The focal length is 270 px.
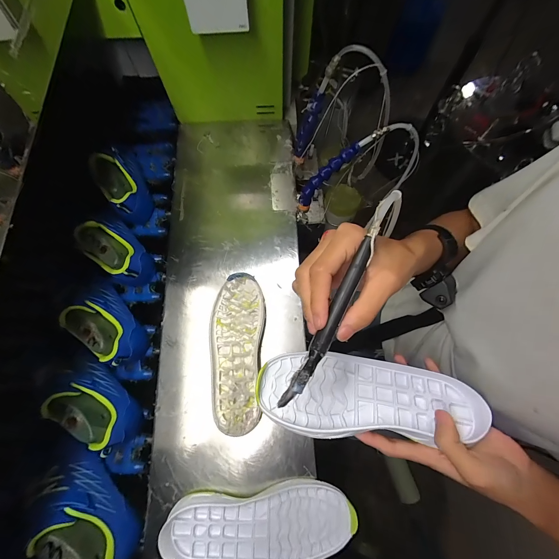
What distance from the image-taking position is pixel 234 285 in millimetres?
473

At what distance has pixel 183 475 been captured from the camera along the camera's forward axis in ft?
1.318

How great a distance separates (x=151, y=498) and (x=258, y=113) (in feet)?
2.339

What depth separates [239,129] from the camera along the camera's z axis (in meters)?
0.599

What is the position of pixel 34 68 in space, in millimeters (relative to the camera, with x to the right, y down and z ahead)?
(-402, -347, 451)

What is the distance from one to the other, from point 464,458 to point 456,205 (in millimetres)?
962

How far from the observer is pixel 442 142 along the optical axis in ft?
2.421

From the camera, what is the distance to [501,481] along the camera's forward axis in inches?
9.39

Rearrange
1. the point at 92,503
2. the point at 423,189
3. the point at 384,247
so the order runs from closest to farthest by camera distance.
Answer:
1. the point at 384,247
2. the point at 92,503
3. the point at 423,189

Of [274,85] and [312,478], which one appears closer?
[312,478]

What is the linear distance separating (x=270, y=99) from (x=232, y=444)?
2.084 feet

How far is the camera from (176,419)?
1.387 feet

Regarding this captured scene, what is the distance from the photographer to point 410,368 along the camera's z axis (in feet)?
1.052

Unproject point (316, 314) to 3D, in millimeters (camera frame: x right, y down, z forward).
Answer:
(29, 28, 215)

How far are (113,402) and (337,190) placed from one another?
558 millimetres

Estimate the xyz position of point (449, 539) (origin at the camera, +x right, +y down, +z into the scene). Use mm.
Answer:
(527, 808, 853)

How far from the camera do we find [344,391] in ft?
1.041

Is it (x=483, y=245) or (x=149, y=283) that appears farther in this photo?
(x=149, y=283)

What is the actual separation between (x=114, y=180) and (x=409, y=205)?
934 millimetres

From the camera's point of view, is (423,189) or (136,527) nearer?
(136,527)

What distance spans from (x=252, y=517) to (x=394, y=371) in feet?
0.920

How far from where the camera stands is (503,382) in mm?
303

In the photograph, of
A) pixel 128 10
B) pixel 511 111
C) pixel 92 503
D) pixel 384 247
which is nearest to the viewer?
pixel 384 247
